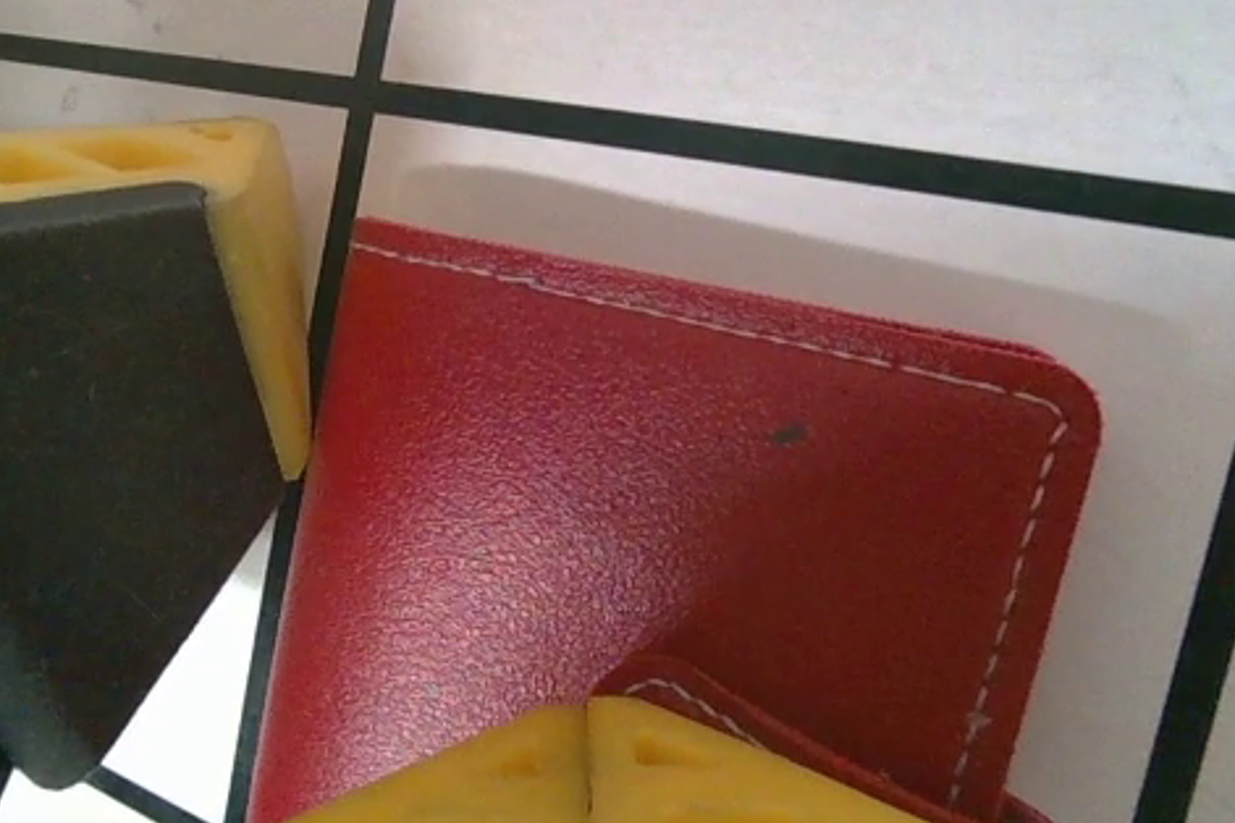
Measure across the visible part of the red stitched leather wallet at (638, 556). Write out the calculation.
Actual span ≈ 8.0 cm
Edges: (302, 524), (1054, 596)
Span in pixels = √((1054 − 302)² + (596 − 524)²) = 755 px
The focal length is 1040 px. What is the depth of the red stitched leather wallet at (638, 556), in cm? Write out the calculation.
Distance = focal length × actual span / span in pixels = 1040 × 8.0 / 755 = 11.0 cm
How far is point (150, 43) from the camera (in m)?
0.14
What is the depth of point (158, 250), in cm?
8.6
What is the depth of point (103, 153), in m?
0.10
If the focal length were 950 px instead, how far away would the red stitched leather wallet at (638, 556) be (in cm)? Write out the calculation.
Distance = focal length × actual span / span in pixels = 950 × 8.0 / 755 = 10.1 cm
